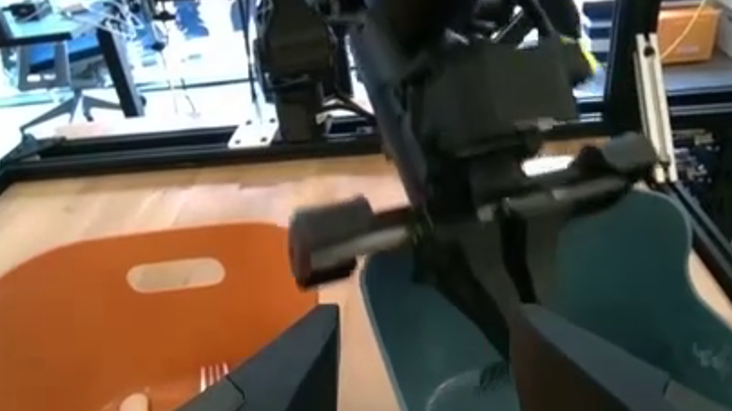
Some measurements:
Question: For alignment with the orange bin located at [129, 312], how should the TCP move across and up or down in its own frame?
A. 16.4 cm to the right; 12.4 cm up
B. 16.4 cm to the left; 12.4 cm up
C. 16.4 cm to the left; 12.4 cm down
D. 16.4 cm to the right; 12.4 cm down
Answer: C

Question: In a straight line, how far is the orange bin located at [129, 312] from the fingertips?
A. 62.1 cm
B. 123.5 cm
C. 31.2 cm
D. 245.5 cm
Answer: C

